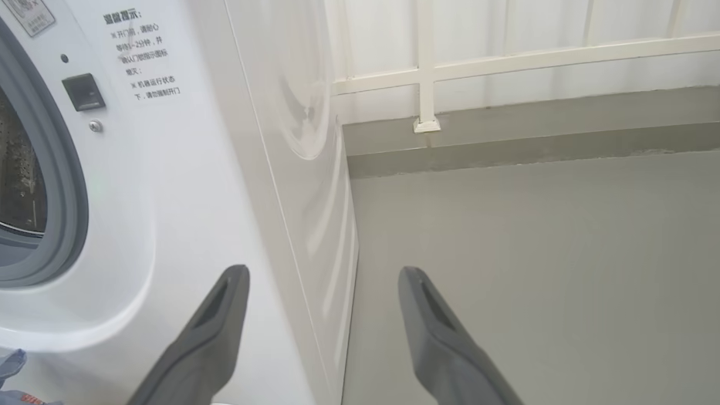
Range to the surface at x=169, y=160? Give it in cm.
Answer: 24
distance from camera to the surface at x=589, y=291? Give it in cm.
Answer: 66
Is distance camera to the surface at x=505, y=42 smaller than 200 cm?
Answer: Yes.
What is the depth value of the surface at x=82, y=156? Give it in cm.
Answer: 26
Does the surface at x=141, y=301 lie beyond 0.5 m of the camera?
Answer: No.
